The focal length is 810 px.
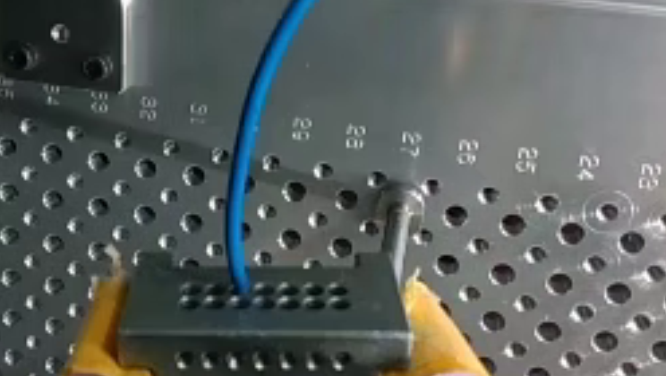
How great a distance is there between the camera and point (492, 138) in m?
0.290

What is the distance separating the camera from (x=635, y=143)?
0.934 feet

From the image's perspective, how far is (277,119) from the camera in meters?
0.299

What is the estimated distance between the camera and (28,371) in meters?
0.355

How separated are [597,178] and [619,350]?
2.68 inches

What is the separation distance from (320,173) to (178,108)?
59mm

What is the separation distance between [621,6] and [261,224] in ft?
0.479

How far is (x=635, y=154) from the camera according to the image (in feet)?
0.938

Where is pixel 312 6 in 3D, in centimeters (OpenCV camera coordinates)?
(-0.7, -6.3, 28.3)

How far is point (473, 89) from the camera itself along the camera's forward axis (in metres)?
0.286

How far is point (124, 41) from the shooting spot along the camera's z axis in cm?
29.2

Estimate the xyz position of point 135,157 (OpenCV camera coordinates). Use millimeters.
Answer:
(-77, -12, 312)

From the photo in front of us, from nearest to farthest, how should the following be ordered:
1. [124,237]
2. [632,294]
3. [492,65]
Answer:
[492,65]
[632,294]
[124,237]

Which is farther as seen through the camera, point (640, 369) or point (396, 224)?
point (640, 369)

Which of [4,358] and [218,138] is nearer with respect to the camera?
[218,138]

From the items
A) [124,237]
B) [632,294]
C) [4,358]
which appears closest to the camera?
[632,294]

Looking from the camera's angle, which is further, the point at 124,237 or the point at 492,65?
the point at 124,237

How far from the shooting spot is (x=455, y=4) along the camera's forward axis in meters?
0.277

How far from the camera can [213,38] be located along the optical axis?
0.957 feet

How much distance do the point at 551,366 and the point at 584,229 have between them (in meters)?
0.057

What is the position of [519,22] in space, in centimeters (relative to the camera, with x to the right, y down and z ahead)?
(6.1, -5.5, 27.6)

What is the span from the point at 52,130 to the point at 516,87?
176 mm

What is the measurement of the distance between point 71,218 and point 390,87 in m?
0.142
